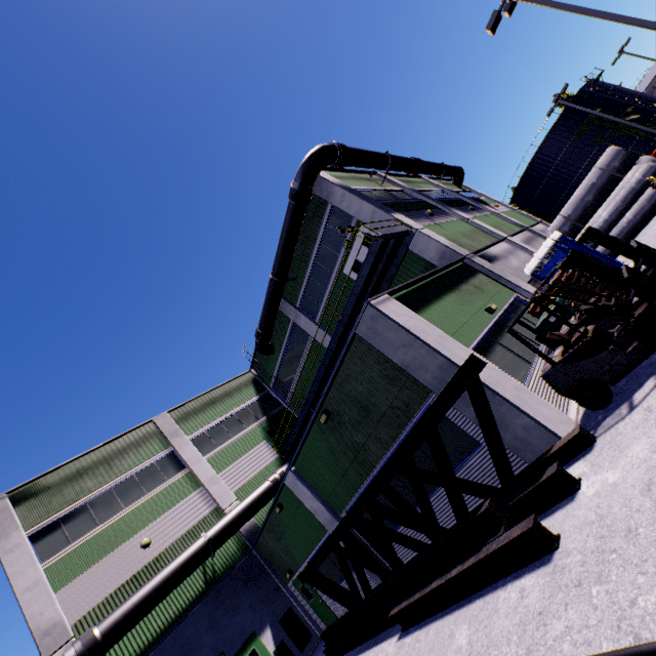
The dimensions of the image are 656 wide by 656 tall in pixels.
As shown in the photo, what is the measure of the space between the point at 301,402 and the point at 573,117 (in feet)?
164

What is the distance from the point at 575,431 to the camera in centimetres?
591

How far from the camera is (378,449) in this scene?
971cm

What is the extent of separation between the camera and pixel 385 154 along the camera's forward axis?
2077cm

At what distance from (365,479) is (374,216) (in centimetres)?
1170

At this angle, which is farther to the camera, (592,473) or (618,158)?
(618,158)

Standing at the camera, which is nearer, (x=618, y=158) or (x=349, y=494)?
(x=349, y=494)

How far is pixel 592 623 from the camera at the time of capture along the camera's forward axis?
3289mm

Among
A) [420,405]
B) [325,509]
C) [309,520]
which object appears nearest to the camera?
[420,405]

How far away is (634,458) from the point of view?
4480mm

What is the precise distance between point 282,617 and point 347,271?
1724 cm

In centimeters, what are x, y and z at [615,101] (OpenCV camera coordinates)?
(3597, -2827, 4103)

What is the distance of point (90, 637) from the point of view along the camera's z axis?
12.3 m

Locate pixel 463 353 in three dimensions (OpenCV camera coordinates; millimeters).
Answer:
(3175, 587, 7668)

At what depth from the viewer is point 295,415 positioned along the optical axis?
979 inches

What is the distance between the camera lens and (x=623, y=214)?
53.6 feet

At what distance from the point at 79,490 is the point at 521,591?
20.4 m

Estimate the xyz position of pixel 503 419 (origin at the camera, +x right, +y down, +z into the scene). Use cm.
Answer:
(371, 193, 691)

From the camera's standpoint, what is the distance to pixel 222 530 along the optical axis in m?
16.4

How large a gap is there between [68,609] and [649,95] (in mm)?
71283

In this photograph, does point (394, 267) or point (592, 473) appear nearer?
point (592, 473)

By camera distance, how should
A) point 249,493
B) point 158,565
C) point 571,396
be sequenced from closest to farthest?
point 571,396, point 158,565, point 249,493

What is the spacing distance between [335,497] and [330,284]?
11.4m
